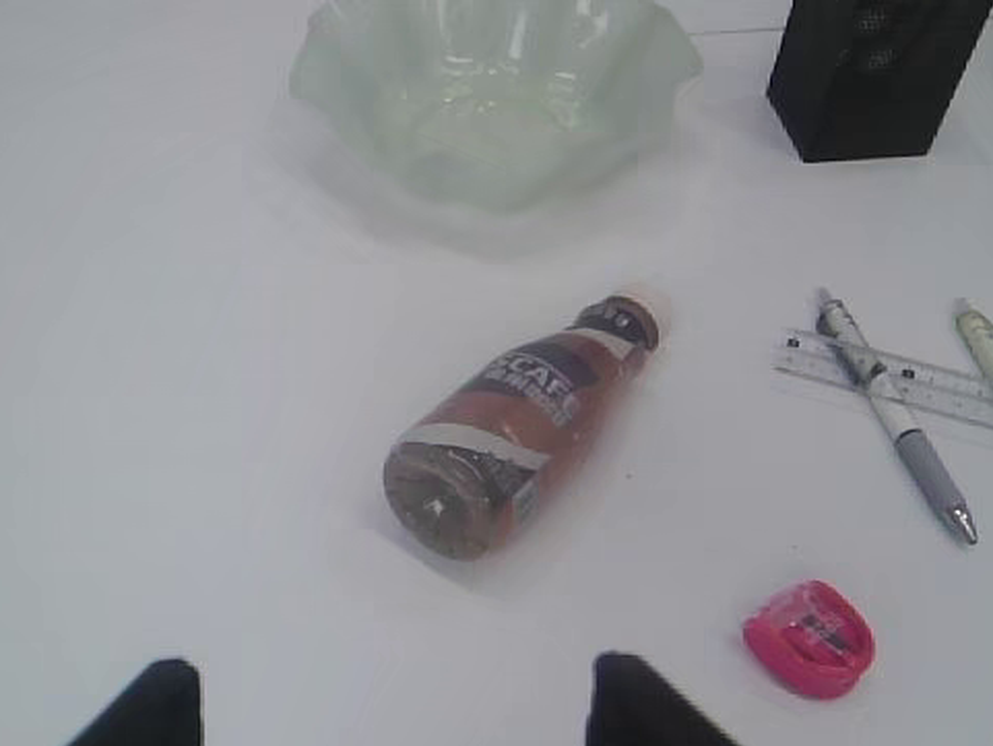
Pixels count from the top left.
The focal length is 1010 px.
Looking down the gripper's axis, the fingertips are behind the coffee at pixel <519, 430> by 26 cm.
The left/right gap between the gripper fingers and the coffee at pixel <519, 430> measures 5 cm to the right.
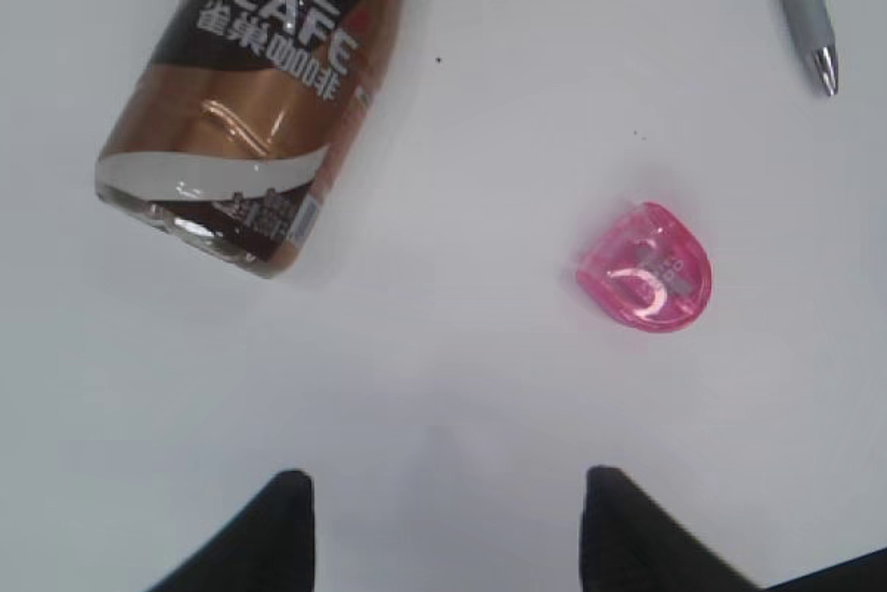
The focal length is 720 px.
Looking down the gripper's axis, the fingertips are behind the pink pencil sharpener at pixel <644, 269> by 13 cm.
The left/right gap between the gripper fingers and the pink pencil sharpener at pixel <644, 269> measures 7 cm to the right.
